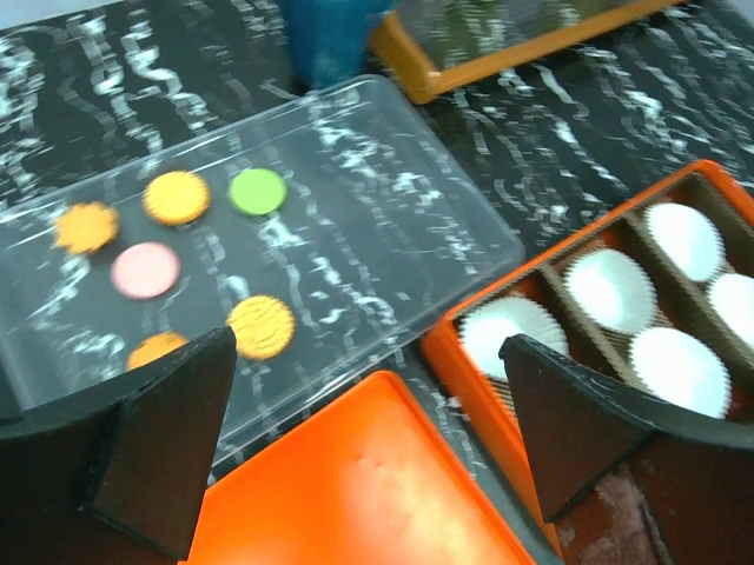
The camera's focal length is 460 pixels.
### Which way do you tap the blue mug near (328,32), left or right in this view, to close the gap between it and the white paper liner near (614,291)?
right

### Would taping a card over the right half of the image leave the chip cookie near (263,323) mostly uncovered?
yes

### If the gripper shifted slightly left, as seen from its camera, would its distance to the blue mug near (328,32) become smaller or larger?
smaller

### From the camera's view, to sweep the chip cookie near (263,323) away from the gripper, do you sweep to the left?
yes

### If I tell the robot to shift its gripper rightward in the camera frame, will that help it reach the white paper liner near (614,291)?
yes

